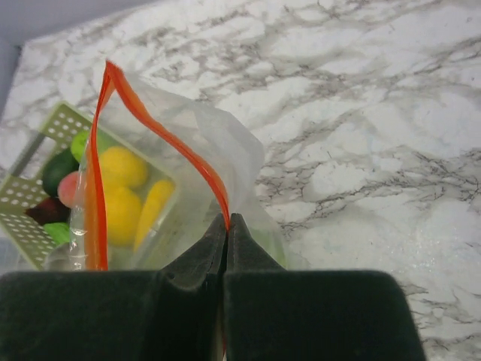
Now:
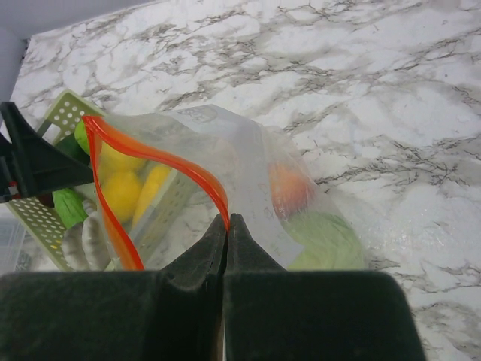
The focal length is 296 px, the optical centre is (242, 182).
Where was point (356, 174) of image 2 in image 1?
[375, 188]
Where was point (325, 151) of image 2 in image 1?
[340, 163]
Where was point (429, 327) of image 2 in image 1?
out of view
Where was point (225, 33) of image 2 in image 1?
[227, 36]
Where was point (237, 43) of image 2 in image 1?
[241, 46]
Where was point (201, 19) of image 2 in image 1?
[201, 22]
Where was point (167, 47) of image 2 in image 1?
[167, 51]
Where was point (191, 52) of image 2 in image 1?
[192, 57]
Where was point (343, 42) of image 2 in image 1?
[356, 43]
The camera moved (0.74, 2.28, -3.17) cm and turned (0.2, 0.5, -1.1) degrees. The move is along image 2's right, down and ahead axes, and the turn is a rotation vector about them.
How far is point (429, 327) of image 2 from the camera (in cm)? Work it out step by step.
Match in image 1: out of view, so can't triangulate
Depth by eye ≈ 31.2 cm
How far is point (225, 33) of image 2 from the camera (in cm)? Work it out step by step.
Match in image 1: (227, 36)
Lens distortion: small
Without the rotation = (227, 36) rotated by (-0.2, -0.5, 1.1) degrees = (227, 37)
Disparity in y = 37 - 33 = 4 px, too small to triangulate
Depth by eye ≈ 52.7 cm
